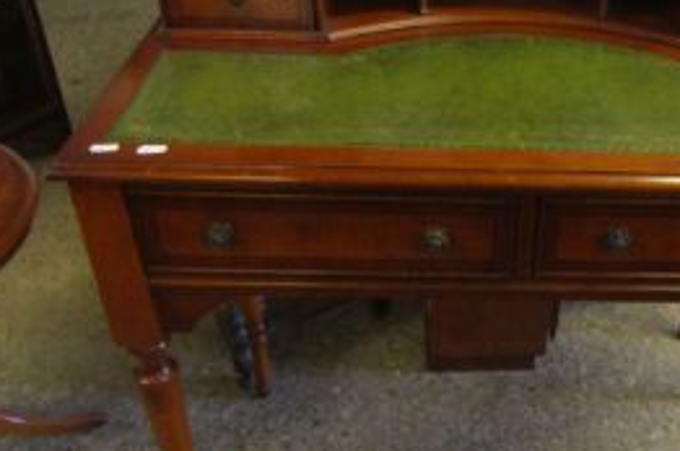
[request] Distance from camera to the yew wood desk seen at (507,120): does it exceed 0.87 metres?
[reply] Yes
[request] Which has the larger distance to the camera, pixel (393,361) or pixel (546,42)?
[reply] Pixel (393,361)
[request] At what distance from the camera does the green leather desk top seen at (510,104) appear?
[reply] 1.40 metres
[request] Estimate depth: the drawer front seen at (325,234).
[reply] 1.33 metres
